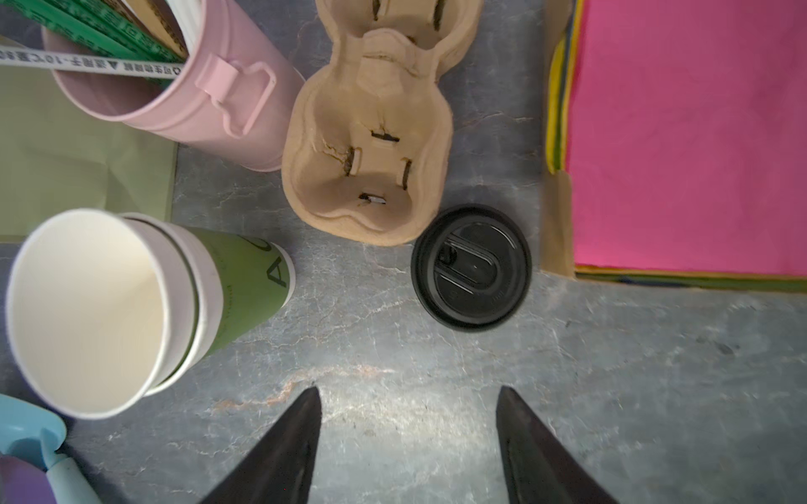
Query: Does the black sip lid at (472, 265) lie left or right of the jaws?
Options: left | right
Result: right
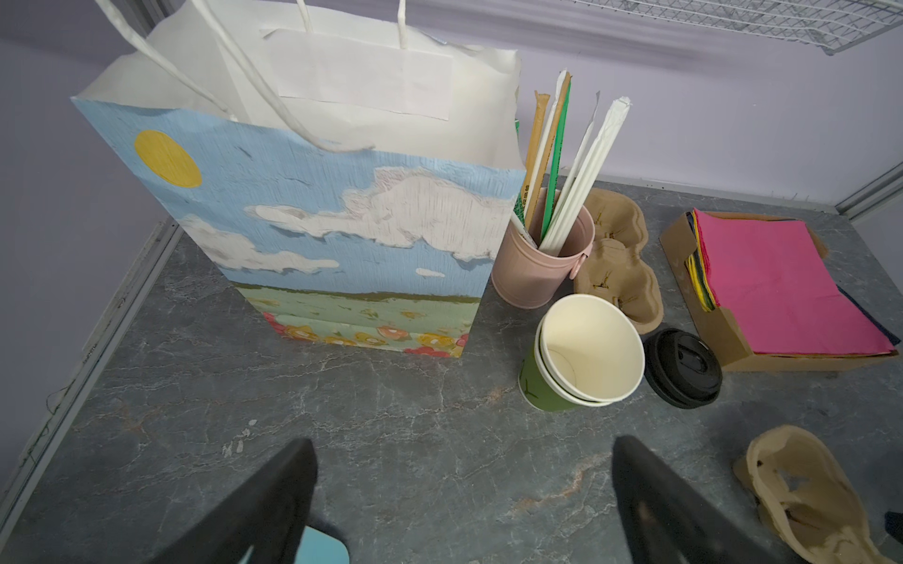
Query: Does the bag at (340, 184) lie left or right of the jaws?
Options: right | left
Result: left
